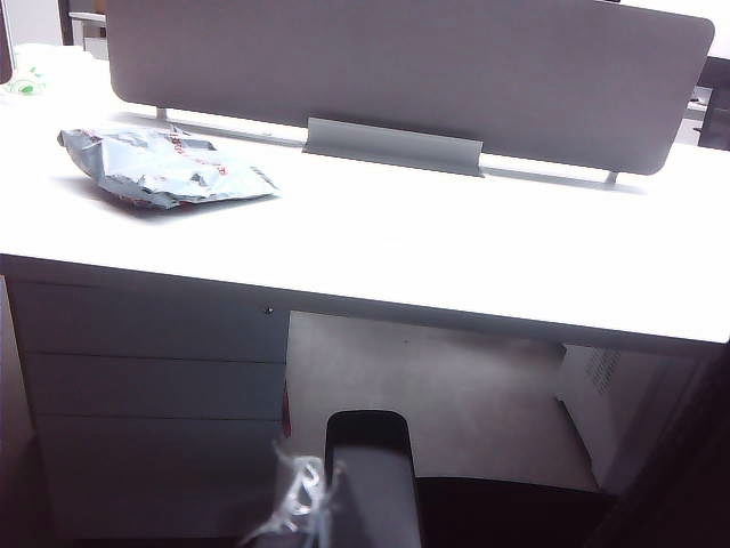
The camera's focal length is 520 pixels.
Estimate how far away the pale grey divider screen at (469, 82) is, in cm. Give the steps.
Real size ≈ 120.3 cm
Edge pixels: (108, 56), (688, 99)
Apparent size = √((688 − 108)² + (99 − 56)²) = 582 px
Distance from the camera = focal length × real size / apparent size = 520 × 120.3 / 582 = 107.5 cm
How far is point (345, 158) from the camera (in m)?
1.032
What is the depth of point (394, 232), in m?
0.704
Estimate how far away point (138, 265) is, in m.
0.519
